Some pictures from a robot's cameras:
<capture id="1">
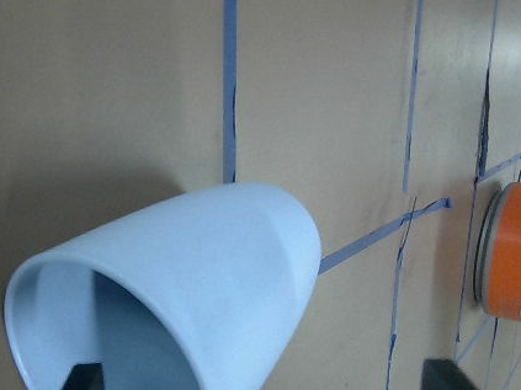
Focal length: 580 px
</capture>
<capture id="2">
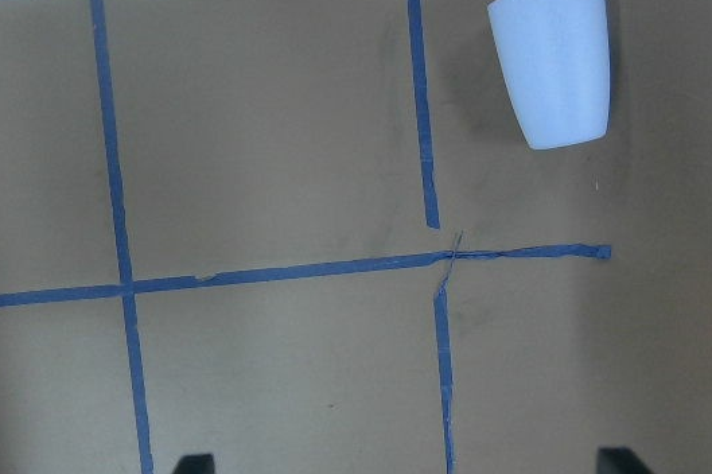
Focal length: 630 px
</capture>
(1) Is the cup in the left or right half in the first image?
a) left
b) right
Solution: a)
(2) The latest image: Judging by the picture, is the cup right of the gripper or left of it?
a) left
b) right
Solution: b)
